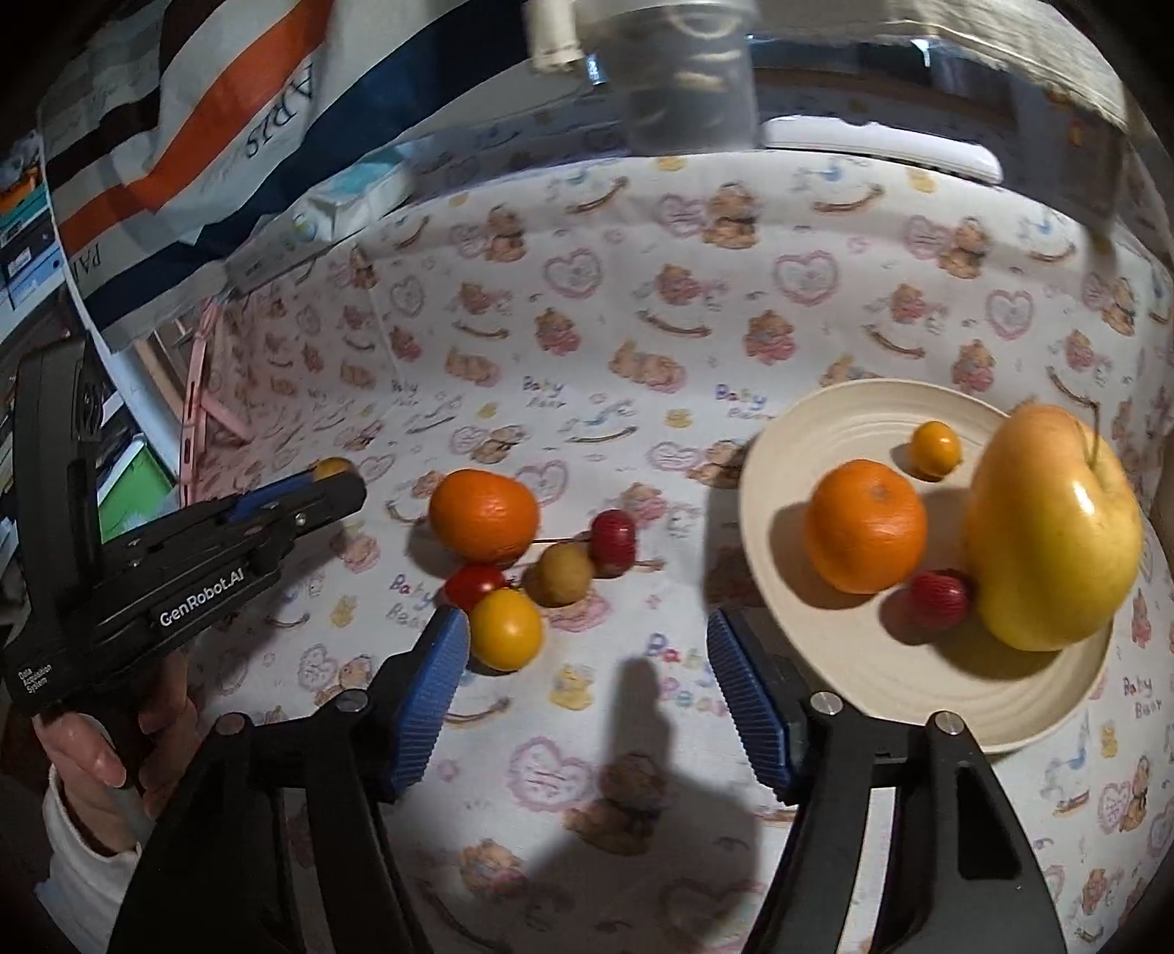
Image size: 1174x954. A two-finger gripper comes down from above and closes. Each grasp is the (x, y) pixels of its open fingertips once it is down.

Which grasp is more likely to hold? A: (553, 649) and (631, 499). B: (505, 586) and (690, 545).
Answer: A

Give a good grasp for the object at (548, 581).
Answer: [[533, 635], [644, 505]]

